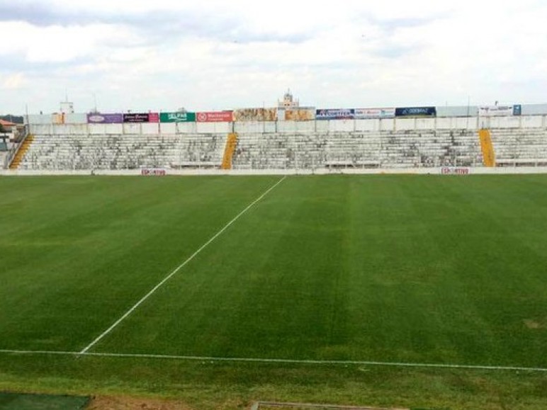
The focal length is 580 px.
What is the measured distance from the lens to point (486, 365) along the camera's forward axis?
10420 millimetres

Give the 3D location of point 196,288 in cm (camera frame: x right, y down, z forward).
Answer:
(-203, 221, 1521)

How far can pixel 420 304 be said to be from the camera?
13679 millimetres

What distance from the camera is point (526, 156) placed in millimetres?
51285

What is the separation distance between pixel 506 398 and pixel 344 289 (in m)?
6.14

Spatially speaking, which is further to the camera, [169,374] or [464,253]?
[464,253]

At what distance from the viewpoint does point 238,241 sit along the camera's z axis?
20789 millimetres

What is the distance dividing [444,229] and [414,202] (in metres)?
7.19

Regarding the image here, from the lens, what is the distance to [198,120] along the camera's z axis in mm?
59616

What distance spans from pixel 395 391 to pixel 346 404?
1108 mm

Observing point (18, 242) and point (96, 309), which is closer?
point (96, 309)

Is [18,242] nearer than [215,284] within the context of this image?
No

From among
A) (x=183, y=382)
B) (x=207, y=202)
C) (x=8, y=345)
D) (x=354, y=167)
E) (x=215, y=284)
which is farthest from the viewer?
(x=354, y=167)

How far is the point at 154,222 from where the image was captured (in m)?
24.6

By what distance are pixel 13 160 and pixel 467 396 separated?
55.5 meters

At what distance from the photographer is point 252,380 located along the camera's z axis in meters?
9.87

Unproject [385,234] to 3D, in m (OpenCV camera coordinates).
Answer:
(4.16, 1.10, 21.54)

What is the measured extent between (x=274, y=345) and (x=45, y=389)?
427cm

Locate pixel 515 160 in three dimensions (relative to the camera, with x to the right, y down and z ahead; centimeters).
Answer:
(2088, -386, 5041)

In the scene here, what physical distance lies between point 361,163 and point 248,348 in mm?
42412

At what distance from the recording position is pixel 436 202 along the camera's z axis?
29.4 meters

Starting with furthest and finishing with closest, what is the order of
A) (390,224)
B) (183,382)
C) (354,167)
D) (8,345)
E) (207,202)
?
(354,167), (207,202), (390,224), (8,345), (183,382)

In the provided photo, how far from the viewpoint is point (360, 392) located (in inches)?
367
